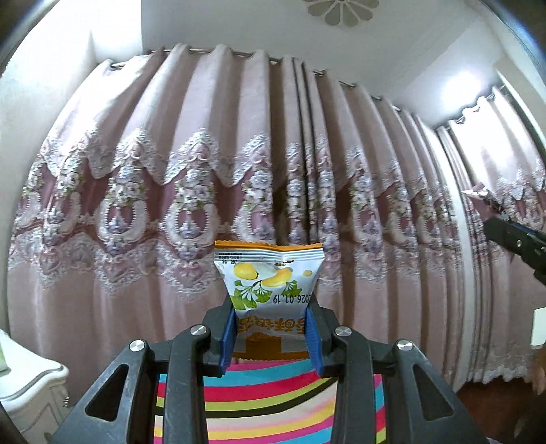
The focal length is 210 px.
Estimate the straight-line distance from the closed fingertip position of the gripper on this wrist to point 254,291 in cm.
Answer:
3.5

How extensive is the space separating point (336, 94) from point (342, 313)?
1.138 metres

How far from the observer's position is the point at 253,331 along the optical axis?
3.88 inches

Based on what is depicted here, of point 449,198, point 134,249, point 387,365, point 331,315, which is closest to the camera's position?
point 387,365

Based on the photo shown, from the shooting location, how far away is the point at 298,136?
82.8 centimetres

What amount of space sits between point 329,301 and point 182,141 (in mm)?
819

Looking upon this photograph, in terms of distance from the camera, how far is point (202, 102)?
2.396ft

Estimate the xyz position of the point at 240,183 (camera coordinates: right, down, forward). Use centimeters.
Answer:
(-11.8, -18.3, 75.8)

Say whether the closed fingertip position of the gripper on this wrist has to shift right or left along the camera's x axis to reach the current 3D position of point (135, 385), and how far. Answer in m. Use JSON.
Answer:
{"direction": "left", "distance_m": 0.044}

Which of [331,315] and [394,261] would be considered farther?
[394,261]

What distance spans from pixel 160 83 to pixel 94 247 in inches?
28.97

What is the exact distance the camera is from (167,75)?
0.676 metres

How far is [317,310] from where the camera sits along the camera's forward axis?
94 mm

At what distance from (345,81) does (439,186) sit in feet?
3.148

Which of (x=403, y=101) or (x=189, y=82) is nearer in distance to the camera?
(x=189, y=82)

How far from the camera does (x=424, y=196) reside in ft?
3.084

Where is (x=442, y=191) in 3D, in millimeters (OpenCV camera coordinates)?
(1119, -270, 1030)

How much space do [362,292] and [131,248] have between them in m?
0.875

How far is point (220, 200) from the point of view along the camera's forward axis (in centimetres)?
74.5

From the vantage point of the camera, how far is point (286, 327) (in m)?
0.099

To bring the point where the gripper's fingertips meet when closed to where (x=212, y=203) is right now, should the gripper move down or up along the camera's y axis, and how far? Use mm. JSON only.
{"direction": "up", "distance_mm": 140}

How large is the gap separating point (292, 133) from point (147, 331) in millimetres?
984

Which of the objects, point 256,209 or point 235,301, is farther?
point 256,209

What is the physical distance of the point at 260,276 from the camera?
3.83 inches

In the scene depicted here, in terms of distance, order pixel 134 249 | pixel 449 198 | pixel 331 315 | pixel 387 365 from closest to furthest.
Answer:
pixel 387 365
pixel 331 315
pixel 134 249
pixel 449 198

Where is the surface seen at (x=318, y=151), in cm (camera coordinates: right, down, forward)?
(19.7, -34.3, 83.0)

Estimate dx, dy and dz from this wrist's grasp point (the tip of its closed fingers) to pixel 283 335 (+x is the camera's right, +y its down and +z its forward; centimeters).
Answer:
(0.6, 1.8, -3.2)
